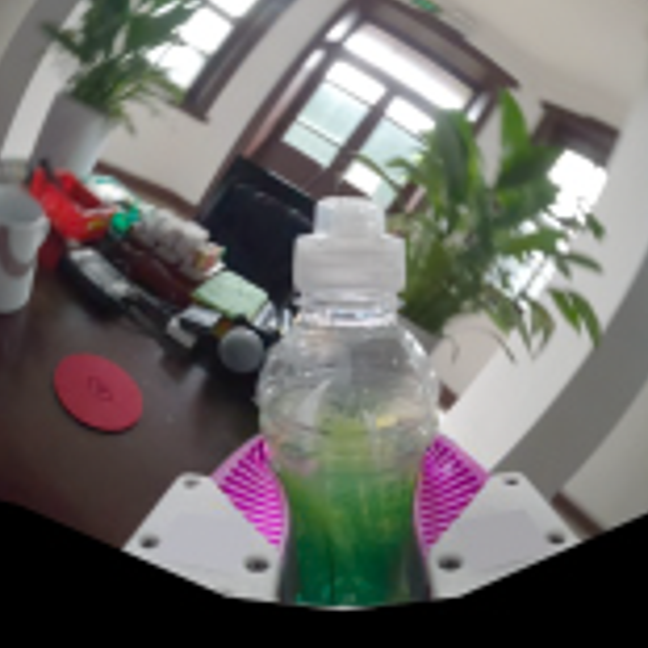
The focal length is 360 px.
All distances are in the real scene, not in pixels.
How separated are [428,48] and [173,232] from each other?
12.445ft

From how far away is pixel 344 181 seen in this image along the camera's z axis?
3.499 metres

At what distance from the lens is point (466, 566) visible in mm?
62

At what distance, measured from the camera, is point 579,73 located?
2008 mm

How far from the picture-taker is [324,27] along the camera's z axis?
2720 millimetres

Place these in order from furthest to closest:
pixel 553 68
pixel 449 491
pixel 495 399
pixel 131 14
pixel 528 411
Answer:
pixel 553 68, pixel 495 399, pixel 528 411, pixel 131 14, pixel 449 491

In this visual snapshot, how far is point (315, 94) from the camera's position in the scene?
3.189 metres

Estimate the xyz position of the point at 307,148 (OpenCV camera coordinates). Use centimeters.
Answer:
(-18.9, -177.6, 341.9)

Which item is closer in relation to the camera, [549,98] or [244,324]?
[244,324]

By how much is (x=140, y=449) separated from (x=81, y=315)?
175mm

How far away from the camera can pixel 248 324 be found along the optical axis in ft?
1.515

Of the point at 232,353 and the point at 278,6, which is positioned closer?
the point at 232,353

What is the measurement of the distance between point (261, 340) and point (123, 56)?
1.813ft

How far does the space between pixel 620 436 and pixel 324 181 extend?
142.96 inches

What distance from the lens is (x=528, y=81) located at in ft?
8.432

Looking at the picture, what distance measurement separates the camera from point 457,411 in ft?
4.574

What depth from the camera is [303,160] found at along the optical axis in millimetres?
3475

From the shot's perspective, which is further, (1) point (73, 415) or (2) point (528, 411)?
(2) point (528, 411)

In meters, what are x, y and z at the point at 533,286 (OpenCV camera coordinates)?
(1.910, -0.299, 2.950)

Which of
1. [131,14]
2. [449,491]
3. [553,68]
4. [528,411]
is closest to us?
[449,491]

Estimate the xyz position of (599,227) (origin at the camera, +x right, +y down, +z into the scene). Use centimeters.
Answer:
(49.6, -15.7, 50.1)

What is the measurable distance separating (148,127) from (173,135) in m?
0.323

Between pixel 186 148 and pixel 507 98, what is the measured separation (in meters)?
3.540
